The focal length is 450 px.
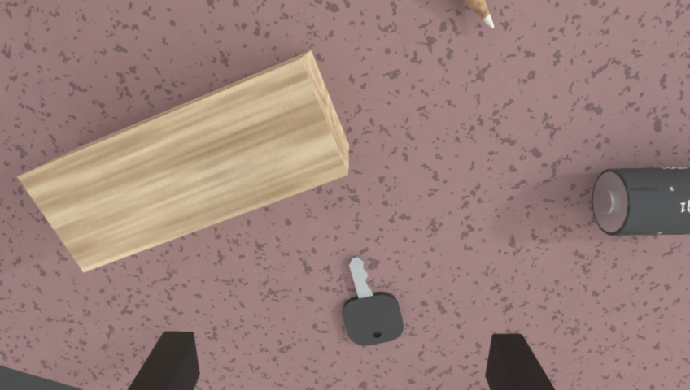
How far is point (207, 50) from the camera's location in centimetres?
16.8

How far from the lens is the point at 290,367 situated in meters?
0.223

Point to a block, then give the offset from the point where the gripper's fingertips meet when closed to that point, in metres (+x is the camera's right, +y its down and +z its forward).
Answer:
[194,165], offset (-0.048, -0.055, 0.018)

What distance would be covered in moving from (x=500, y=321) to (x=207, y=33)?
17.7 centimetres

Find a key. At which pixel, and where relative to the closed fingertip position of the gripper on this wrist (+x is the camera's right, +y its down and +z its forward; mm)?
[370,311], offset (12, 8, 79)

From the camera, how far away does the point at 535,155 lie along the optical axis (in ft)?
0.595

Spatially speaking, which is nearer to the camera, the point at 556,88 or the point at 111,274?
the point at 556,88

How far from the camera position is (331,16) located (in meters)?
0.163

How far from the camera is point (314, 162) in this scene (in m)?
0.144

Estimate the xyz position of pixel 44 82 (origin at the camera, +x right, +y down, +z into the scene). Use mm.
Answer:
(-116, -43, 173)

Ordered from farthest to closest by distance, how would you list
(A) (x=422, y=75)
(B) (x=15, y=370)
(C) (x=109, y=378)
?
(B) (x=15, y=370) > (C) (x=109, y=378) > (A) (x=422, y=75)

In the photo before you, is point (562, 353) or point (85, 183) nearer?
point (85, 183)

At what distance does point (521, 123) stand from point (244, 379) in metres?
0.177

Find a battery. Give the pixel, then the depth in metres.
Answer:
[643,201], 0.161 metres

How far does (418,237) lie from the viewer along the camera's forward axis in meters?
0.195

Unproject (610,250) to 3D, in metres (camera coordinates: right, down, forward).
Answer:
(0.116, 0.024, 0.196)

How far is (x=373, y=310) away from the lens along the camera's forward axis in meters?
0.206

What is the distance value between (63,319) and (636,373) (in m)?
0.279

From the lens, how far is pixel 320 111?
0.453 ft

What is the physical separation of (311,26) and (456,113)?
0.064 m
